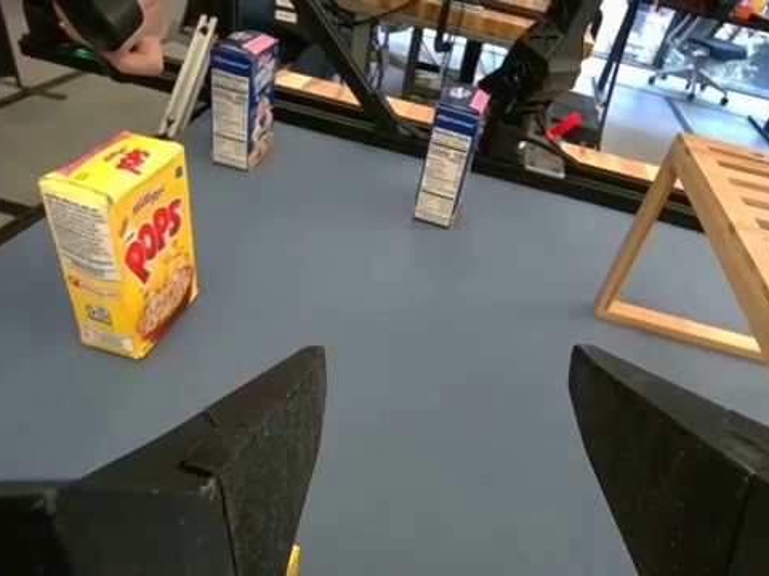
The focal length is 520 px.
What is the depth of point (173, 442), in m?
0.067
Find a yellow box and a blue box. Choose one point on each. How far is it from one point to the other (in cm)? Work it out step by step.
Yellow box: pixel (117, 199), depth ≈ 26.4 cm
Blue box: pixel (242, 64), depth ≈ 46.7 cm
Offset across the image ≈ 15.3 cm
Depth offset = 46.7 - 26.4 = 20.3 cm
Total distance = √(offset across the image² + depth offset²) = √(15.3² + 20.3²) = 25.4 cm
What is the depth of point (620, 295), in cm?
48.9
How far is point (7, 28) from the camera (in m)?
2.050
